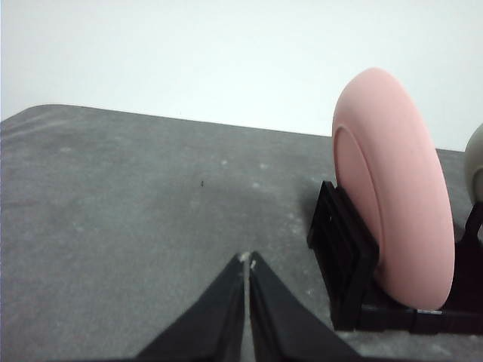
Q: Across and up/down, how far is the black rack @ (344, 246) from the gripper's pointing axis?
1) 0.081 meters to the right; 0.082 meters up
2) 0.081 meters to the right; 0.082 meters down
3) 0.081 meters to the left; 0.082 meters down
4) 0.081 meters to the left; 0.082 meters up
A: 2) 0.081 meters to the right; 0.082 meters down
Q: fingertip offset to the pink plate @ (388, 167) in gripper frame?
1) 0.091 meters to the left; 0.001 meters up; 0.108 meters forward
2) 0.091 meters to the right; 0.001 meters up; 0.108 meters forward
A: 2) 0.091 meters to the right; 0.001 meters up; 0.108 meters forward
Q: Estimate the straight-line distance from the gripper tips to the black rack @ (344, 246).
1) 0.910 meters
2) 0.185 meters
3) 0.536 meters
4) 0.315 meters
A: 2) 0.185 meters
